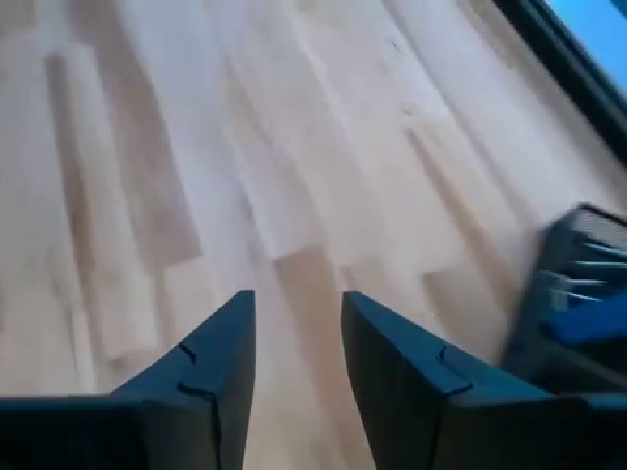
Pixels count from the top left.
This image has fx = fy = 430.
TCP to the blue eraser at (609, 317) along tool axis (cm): 11.8
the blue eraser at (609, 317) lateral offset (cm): right: 19.1
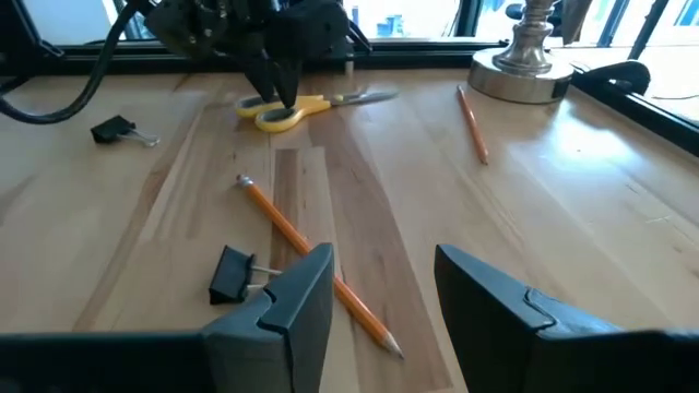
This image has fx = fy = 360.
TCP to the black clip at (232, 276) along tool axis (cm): 7.3
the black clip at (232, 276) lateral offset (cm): left: 8.0
